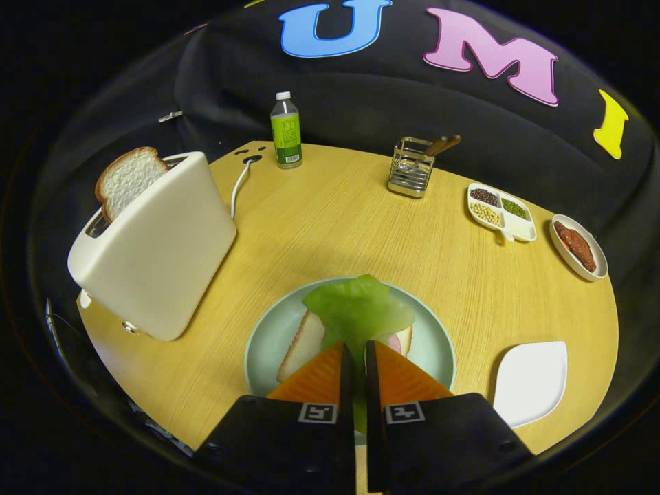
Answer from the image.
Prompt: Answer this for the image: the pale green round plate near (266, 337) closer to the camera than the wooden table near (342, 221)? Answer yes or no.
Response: Yes

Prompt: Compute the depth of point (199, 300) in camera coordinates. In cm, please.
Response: Somewhere near 25.5 cm.

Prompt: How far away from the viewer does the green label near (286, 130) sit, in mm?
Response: Close to 425 mm.

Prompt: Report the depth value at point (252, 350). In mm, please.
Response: The camera is 192 mm from point (252, 350).

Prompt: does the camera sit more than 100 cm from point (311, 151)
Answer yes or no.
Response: No

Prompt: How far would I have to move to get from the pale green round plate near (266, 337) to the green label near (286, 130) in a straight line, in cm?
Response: 45.0 cm or so.

